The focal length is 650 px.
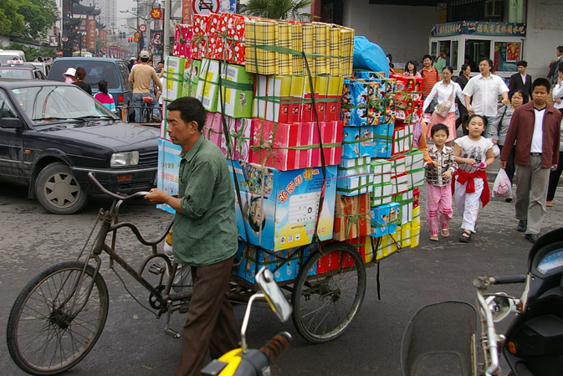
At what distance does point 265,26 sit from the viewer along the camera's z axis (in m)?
3.86

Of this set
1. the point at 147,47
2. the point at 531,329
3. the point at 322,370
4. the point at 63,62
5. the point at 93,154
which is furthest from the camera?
the point at 147,47

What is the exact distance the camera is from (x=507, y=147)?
768 cm

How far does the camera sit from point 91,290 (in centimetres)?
402

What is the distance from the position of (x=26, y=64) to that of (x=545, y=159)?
19.0 meters

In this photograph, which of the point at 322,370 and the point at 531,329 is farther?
the point at 322,370

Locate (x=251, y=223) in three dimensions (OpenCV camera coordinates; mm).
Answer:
(-195, 225, 4177)

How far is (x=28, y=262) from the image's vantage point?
20.4 feet

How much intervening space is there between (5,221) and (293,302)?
4766 mm

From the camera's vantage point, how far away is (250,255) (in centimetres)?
435

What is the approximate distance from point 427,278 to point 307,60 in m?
2.85

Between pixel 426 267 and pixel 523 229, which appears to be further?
pixel 523 229

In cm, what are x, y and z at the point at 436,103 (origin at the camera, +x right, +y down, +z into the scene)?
(269, -147, 1135)

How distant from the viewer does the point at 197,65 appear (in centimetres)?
442

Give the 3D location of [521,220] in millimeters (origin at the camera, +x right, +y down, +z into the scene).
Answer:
(2839, 383, 7811)

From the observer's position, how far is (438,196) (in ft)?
23.5

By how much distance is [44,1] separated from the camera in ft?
220

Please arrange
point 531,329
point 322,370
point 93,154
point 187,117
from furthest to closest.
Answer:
point 93,154 → point 322,370 → point 187,117 → point 531,329

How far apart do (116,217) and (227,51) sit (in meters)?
1.24

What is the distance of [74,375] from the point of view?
4.05 meters

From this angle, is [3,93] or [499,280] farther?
[3,93]

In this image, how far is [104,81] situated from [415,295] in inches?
354

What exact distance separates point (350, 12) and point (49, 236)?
22.3m
